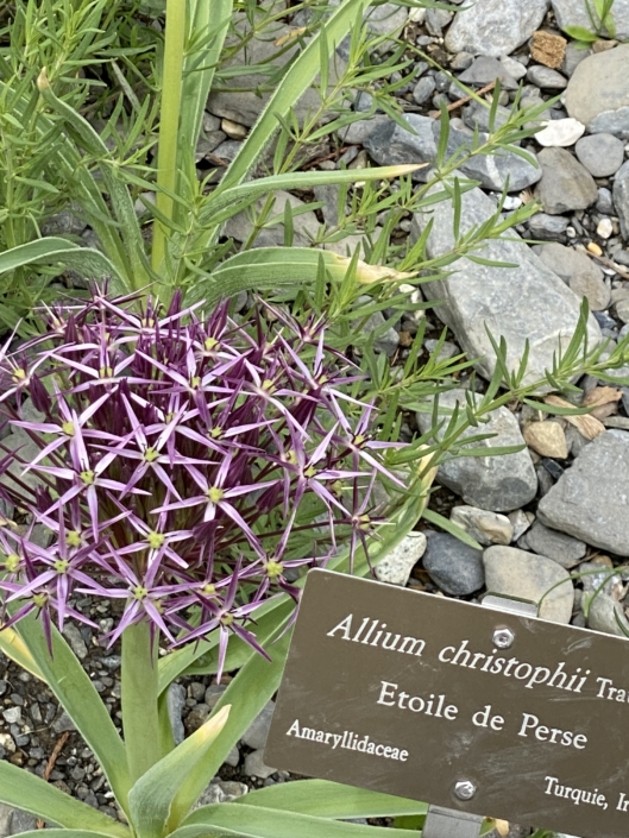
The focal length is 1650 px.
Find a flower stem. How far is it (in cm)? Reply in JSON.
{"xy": [140, 699], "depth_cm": 72.2}
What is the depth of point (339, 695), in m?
0.67
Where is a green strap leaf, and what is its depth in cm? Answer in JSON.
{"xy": [274, 825], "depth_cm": 72.6}
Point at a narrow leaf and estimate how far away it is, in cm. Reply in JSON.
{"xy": [331, 801], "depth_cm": 76.2}
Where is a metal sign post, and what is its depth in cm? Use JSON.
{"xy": [467, 788], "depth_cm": 68.1}
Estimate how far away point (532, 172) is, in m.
1.14
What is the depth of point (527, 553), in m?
0.98
